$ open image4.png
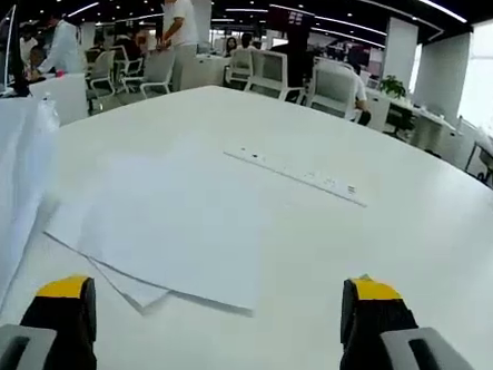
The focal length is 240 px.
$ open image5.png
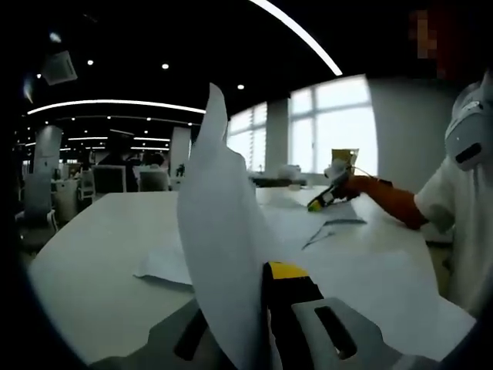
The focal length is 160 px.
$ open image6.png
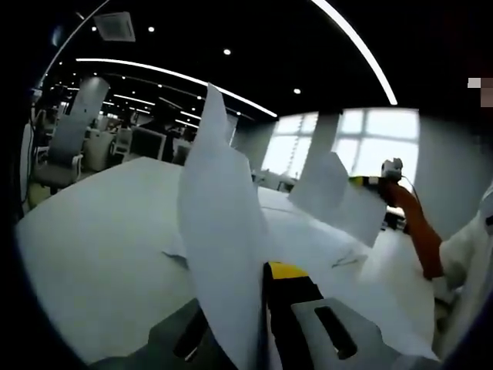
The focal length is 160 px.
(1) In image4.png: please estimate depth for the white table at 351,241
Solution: approximately 297 mm
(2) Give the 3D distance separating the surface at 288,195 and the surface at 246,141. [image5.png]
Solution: approximately 3566 mm
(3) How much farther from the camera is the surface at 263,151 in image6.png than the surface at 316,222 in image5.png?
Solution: 4792 mm
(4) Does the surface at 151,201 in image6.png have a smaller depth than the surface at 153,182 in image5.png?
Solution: yes
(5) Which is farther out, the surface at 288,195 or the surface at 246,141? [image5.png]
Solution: the surface at 246,141
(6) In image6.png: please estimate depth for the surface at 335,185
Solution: approximately 456 mm
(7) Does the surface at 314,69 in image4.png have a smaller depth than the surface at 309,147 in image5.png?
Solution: yes
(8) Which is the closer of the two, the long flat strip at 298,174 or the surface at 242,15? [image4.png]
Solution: the long flat strip at 298,174
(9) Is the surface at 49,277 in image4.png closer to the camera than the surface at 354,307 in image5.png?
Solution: no
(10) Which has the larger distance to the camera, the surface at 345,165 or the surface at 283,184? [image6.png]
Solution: the surface at 283,184
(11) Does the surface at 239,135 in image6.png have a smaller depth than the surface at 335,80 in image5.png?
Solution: no
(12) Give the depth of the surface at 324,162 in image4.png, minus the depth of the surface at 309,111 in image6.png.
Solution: -3254 mm
